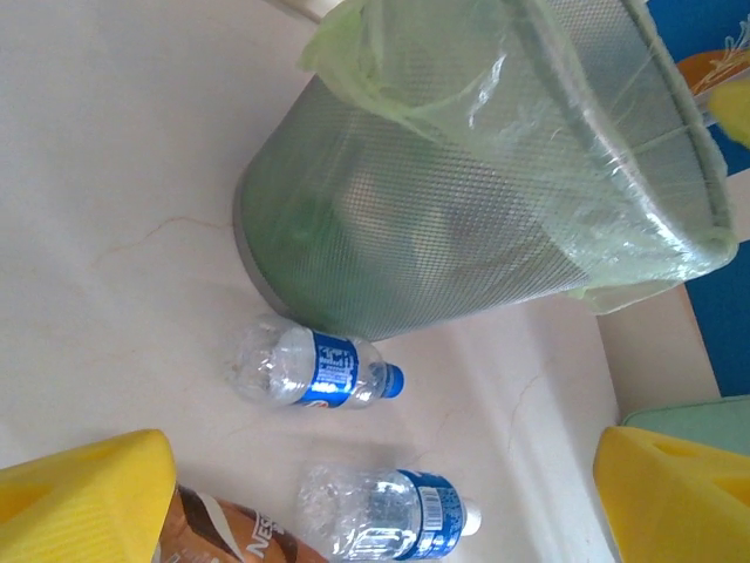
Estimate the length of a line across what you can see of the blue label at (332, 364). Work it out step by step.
Real span ≈ 4.9 cm
Opposite edges: (323, 406), (339, 339)
Span in pixels = √((339 − 323)² + (406 − 339)²) = 69 px
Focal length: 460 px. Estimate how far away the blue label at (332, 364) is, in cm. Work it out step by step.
Distance from the camera = focal length × real span / span in pixels = 460 × 4.9 / 69 = 32.7 cm
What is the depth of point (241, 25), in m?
0.47
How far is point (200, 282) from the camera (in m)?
0.35
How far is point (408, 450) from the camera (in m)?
0.42
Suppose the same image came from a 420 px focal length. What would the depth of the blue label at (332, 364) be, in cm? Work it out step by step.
Distance from the camera = focal length × real span / span in pixels = 420 × 4.9 / 69 = 29.8 cm
